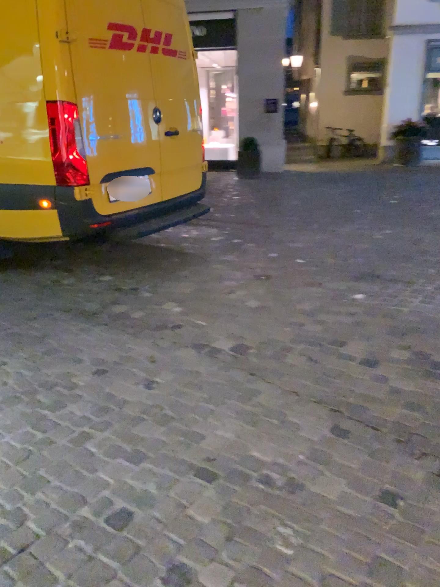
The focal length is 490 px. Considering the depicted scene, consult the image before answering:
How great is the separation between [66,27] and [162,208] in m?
1.43

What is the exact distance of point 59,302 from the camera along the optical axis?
143 inches

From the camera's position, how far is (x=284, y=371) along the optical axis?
2.62 meters

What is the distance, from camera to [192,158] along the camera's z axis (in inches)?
163

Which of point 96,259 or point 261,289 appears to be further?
point 96,259

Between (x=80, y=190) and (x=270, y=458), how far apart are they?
2.38 metres

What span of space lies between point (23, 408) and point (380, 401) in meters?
1.69

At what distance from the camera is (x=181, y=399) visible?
239cm

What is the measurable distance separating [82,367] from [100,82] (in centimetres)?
199

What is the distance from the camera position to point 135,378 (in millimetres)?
2580

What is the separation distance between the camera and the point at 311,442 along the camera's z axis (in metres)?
2.05

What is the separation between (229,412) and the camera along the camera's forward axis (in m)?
2.28

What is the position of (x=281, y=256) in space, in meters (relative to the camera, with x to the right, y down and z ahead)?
(0.58, -0.28, 4.52)

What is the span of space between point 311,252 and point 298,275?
711mm

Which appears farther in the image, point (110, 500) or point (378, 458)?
point (378, 458)

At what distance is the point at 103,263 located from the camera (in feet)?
14.7

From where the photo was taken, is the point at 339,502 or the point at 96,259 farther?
the point at 96,259

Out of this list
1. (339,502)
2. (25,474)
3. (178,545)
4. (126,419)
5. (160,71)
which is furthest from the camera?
(160,71)

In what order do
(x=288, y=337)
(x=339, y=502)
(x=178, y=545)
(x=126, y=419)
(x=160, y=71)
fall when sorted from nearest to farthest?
1. (x=178, y=545)
2. (x=339, y=502)
3. (x=126, y=419)
4. (x=288, y=337)
5. (x=160, y=71)

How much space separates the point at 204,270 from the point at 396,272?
162 cm

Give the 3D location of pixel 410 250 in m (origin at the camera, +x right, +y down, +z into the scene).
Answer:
(1.85, -0.36, 4.71)

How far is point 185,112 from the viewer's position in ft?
13.2

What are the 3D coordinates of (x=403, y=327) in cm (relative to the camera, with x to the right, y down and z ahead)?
(115, 26, 304)
